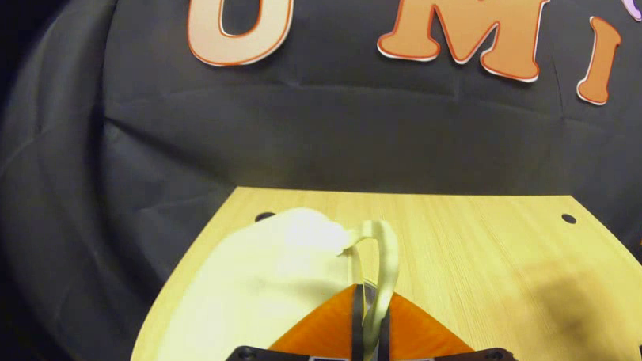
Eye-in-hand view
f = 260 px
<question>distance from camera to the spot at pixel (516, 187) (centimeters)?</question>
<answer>60.4</answer>
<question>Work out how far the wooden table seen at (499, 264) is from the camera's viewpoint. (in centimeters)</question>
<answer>44.1</answer>
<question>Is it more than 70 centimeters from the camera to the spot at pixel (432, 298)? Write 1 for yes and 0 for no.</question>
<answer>0</answer>
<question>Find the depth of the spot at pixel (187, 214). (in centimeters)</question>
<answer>76.1</answer>
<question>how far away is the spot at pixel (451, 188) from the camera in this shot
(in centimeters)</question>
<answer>64.4</answer>
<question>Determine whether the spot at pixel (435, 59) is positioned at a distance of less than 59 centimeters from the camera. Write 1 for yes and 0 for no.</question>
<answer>1</answer>
